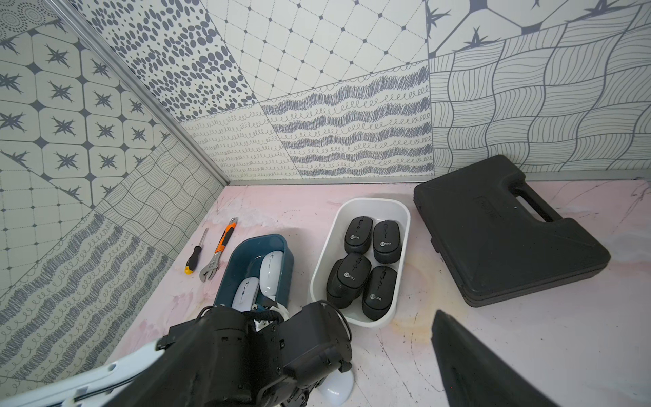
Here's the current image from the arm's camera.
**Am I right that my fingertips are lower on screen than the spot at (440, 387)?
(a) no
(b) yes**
(a) no

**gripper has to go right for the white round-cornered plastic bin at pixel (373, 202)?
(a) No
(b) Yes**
(b) Yes

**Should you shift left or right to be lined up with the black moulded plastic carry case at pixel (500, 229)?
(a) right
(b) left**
(a) right

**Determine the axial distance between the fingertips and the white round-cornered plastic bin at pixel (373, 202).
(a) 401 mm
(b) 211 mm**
(a) 401 mm

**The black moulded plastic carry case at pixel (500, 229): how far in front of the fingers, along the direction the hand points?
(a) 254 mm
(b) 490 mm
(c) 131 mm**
(a) 254 mm

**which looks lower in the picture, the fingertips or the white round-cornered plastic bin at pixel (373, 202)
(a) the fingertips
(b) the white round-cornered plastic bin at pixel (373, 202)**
(a) the fingertips

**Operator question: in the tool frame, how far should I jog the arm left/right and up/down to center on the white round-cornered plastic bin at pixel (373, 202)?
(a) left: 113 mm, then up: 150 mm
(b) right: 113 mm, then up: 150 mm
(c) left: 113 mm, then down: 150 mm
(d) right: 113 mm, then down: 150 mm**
(d) right: 113 mm, then down: 150 mm

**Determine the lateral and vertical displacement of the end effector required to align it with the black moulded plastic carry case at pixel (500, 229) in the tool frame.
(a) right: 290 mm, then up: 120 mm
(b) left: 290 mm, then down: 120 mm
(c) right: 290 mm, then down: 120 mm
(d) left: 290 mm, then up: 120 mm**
(c) right: 290 mm, then down: 120 mm

